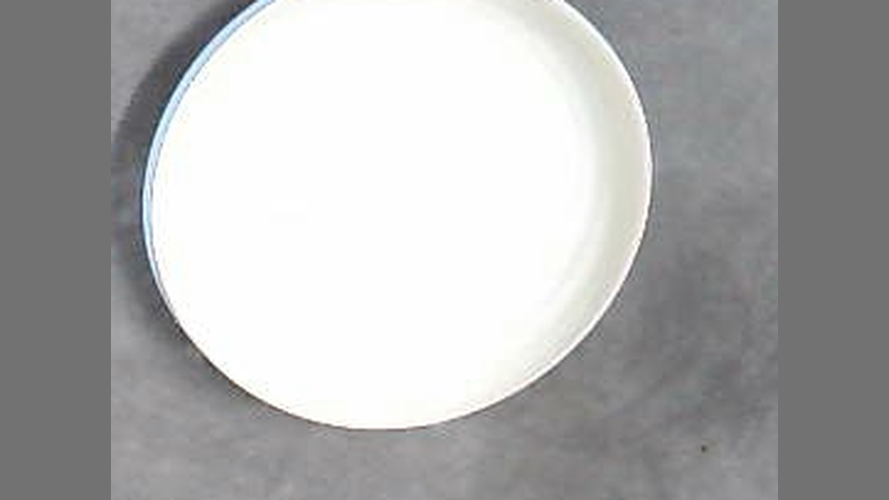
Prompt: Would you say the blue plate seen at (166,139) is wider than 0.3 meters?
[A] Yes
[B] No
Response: [B]

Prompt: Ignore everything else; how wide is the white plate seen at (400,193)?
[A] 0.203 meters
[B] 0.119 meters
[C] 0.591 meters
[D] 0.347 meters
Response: [A]

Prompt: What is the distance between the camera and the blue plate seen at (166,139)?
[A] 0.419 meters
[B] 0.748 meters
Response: [A]

